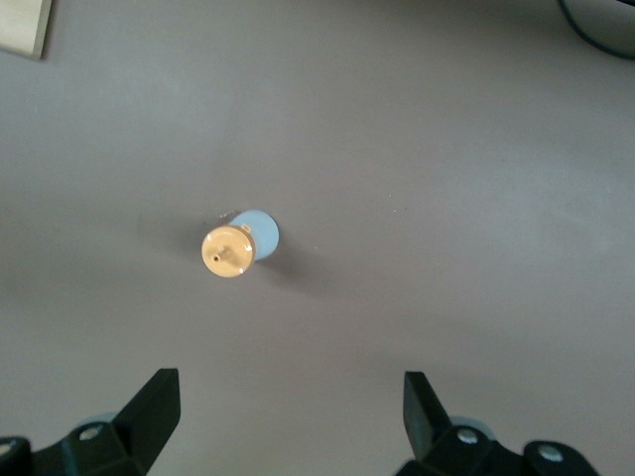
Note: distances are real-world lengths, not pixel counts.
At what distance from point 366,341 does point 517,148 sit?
13.74 inches

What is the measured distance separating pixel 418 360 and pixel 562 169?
1.124 feet

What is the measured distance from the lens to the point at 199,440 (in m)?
0.59

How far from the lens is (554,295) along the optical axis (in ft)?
1.83

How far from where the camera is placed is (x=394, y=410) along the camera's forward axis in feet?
1.92

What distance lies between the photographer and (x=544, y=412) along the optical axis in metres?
0.58

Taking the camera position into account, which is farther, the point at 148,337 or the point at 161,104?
the point at 148,337

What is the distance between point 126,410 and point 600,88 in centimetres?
65.3

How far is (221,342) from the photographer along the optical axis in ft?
1.88

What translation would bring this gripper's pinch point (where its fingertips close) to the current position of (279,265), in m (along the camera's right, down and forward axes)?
(-0.048, -0.023, 0.394)

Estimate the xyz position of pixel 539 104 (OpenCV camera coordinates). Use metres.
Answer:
(0.302, -0.186, 0.523)

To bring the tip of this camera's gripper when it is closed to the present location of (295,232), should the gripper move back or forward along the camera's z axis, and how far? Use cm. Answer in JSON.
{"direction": "forward", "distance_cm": 38.7}

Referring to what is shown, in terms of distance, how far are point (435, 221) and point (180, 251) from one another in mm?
369

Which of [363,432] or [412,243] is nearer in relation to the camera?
[412,243]

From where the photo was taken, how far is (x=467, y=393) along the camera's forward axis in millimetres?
580

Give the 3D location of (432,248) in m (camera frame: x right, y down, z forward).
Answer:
(0.161, 0.013, 0.551)

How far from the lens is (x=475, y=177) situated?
53.7 cm

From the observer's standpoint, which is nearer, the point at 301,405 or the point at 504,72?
the point at 504,72

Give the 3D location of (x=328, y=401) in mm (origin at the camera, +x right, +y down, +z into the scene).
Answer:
(14, 247, 584)

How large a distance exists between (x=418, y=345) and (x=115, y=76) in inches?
22.70

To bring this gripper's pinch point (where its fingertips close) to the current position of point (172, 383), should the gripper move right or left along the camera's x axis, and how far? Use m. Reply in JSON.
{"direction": "left", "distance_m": 0.044}

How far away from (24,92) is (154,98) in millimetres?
182

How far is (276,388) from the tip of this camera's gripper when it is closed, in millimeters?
454

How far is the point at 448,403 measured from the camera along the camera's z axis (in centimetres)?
58.2

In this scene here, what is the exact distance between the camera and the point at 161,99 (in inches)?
20.81
